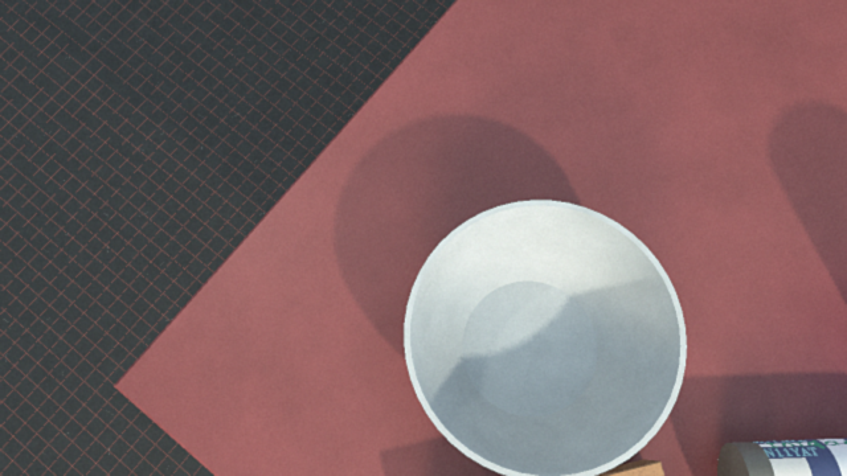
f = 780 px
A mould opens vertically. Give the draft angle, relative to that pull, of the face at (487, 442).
~28 deg
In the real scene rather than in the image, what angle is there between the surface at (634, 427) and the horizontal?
~73 deg
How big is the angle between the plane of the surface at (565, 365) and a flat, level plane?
~0 deg
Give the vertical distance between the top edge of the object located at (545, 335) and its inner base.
~66 mm
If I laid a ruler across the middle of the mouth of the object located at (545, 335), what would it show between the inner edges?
~160 mm
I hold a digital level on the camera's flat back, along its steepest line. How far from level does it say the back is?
~14 deg
